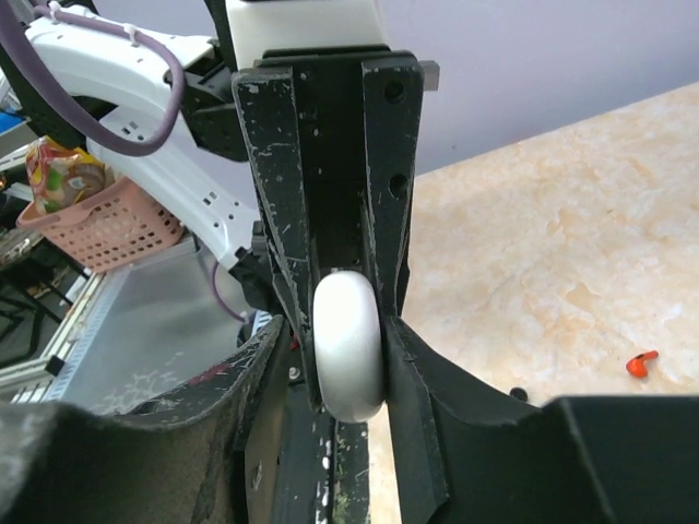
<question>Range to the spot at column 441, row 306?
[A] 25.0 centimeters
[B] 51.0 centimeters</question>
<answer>B</answer>
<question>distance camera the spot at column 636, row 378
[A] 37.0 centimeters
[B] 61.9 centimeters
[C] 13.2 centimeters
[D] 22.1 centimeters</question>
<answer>A</answer>
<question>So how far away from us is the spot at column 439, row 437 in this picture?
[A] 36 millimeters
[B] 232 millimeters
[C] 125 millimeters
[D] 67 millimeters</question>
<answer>D</answer>
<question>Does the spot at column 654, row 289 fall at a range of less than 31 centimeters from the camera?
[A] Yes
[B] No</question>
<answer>B</answer>
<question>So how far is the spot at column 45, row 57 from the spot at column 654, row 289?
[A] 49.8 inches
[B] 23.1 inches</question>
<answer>B</answer>
